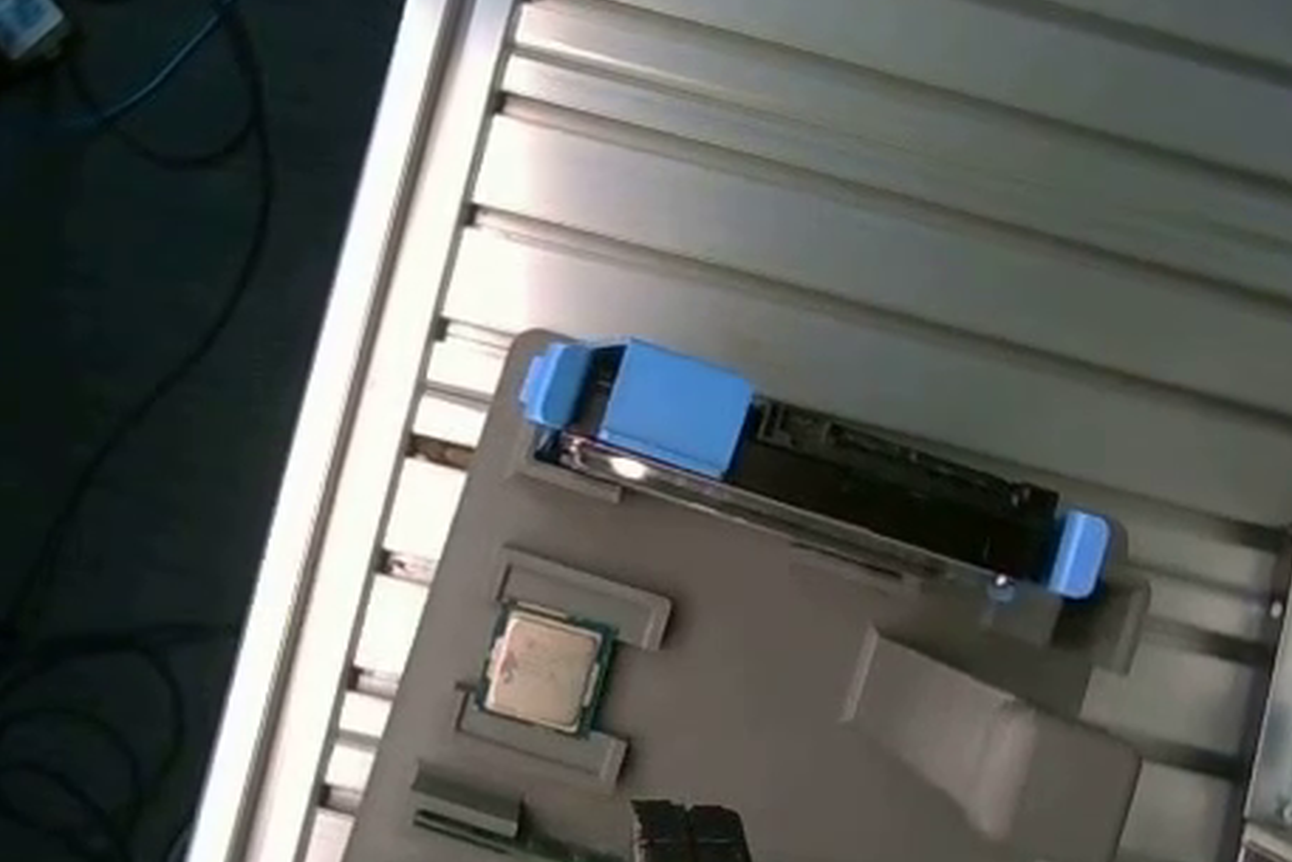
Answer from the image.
Any idea how wide the processor chip is (meters)? Reply in plain English. Answer: Best guess: 0.036 m.
Depth to the processor chip, please. In meters, please. Reply in plain English. Answer: Roughly 0.351 m.
